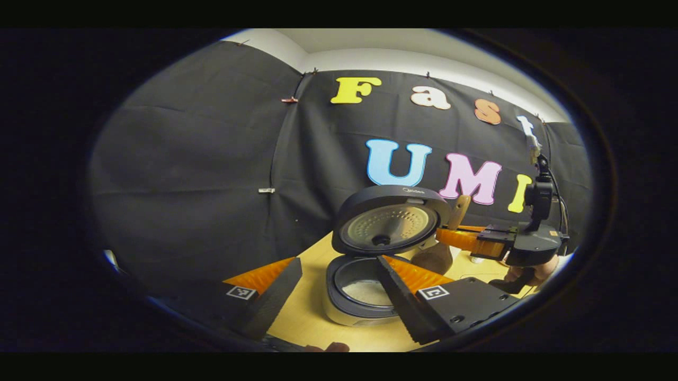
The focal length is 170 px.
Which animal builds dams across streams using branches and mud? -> The beaver
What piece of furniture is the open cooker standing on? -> Table
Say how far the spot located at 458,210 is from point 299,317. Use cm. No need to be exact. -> 50
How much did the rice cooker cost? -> I can't tell the rice cooker's price from the photo.
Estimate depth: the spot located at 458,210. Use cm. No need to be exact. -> 35
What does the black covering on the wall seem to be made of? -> Fabric or cloth
